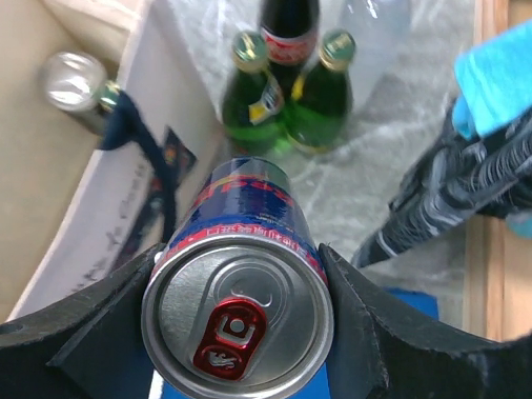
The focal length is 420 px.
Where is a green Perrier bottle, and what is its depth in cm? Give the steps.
Position in the image: (253, 96)
Edges: (225, 93), (281, 93)
Apparent size = 281 - 225 = 56 px
Real size ≈ 5.2 cm
Distance = focal length · real size / apparent size = 420 · 5.2 / 56 = 39.0 cm
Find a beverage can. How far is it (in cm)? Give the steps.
Position in the image: (238, 322)
Edges: (142, 323), (317, 257)
Apparent size = √((317 - 142)² + (323 - 257)²) = 187 px
Real size ≈ 5.0 cm
Distance = focal length · real size / apparent size = 420 · 5.0 / 187 = 11.2 cm
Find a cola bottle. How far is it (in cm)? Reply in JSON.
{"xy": [291, 6], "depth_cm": 33.5}
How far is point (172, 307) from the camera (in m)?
0.11
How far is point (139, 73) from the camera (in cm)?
25.0
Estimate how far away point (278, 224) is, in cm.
11.6
